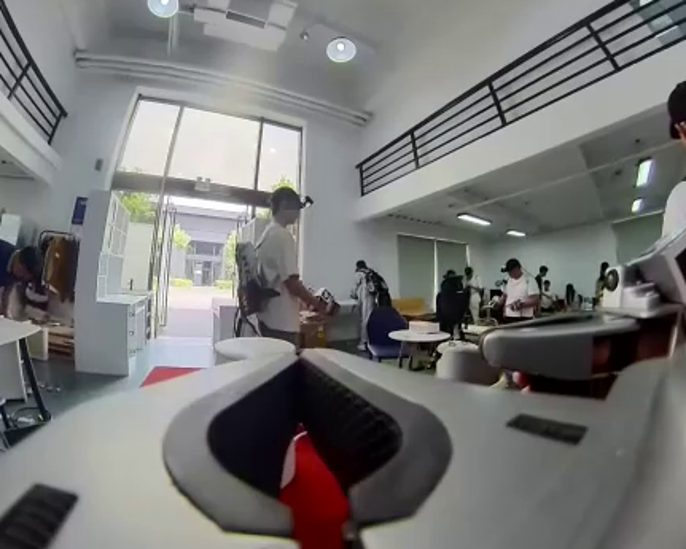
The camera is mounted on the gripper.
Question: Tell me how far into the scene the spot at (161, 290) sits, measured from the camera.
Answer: Around 8.9 ft.

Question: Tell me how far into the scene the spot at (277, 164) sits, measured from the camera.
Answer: Around 11.3 ft.

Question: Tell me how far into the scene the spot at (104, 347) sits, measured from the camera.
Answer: Around 4.8 ft.

